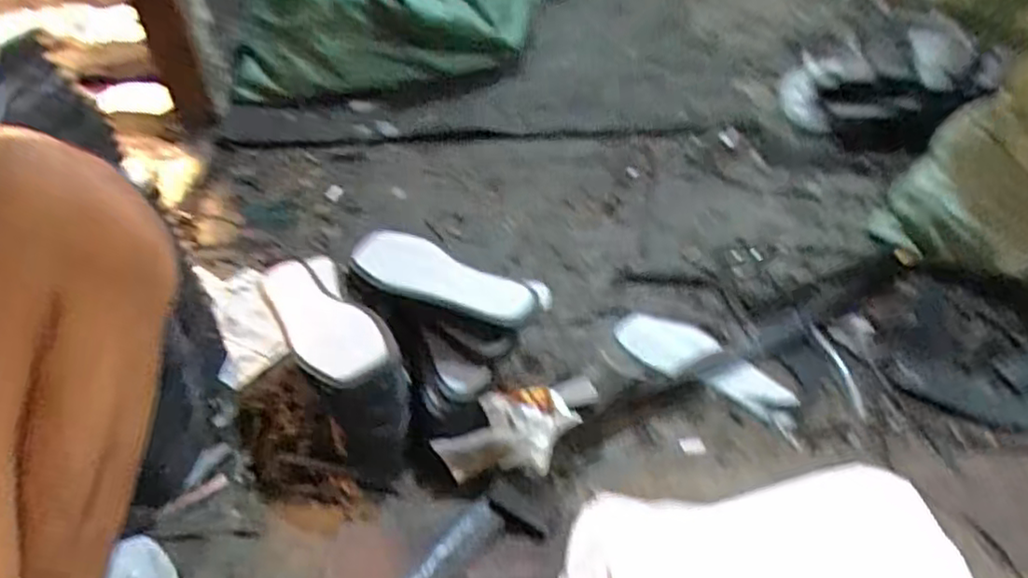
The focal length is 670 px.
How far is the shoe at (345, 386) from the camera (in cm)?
80.1
